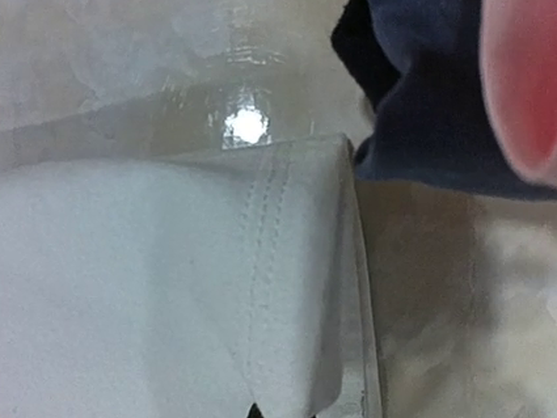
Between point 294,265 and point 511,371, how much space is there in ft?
0.282

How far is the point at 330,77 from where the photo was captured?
0.125 m

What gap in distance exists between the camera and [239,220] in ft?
0.351

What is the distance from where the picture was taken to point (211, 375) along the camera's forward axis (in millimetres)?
112

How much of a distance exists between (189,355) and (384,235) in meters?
0.064

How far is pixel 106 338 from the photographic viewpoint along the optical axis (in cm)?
11.6

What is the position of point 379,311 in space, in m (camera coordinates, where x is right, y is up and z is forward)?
(0.030, -0.031, 0.129)

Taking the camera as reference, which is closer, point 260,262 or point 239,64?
point 260,262

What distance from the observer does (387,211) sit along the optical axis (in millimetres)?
127

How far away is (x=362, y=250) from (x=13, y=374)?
0.117m

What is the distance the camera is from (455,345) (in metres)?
0.128

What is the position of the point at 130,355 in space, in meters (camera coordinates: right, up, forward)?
(-0.041, -0.041, 0.115)

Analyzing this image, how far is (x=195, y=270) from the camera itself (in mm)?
110

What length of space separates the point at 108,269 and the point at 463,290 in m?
0.103

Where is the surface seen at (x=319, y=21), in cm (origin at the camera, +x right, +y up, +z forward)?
(1.2, 5.5, 12.4)

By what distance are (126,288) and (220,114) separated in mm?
57

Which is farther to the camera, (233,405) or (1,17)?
(1,17)

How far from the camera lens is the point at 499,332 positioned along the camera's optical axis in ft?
0.414

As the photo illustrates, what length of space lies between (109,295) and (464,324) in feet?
0.344

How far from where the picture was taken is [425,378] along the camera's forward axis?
0.130 meters

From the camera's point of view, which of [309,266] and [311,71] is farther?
[311,71]
